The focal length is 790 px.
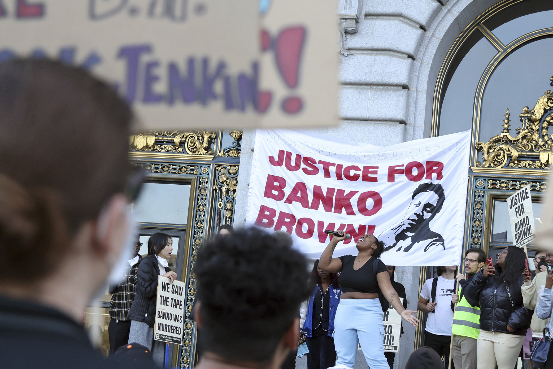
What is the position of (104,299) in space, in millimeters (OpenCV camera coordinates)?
(-2662, 1787, 12165)

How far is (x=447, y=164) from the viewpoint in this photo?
9.45 m

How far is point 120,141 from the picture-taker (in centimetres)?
126

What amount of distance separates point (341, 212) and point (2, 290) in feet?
26.9

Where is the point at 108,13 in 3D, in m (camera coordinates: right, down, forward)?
(-0.50, -0.51, 2.37)

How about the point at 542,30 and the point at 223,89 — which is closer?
the point at 223,89

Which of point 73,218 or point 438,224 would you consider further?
point 438,224

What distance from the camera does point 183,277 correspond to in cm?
1219

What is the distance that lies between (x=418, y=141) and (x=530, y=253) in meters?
3.11

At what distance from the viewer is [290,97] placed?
2.35m

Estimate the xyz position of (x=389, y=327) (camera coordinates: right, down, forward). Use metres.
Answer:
(1.40, 1.78, 9.72)

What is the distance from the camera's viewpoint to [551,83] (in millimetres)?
11964

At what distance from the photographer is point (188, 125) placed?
2.32m

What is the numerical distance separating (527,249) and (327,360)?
13.9 feet

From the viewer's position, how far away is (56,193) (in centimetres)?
116

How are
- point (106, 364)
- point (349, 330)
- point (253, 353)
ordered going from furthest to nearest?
point (349, 330), point (253, 353), point (106, 364)

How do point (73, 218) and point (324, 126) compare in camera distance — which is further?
point (324, 126)

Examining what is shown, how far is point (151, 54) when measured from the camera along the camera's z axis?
2328 mm

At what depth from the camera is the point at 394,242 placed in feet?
30.4

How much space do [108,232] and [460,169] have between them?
27.8 ft

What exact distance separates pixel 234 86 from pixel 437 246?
719 cm

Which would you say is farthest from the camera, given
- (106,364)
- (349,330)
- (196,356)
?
(196,356)

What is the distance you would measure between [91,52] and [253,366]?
1.04 meters
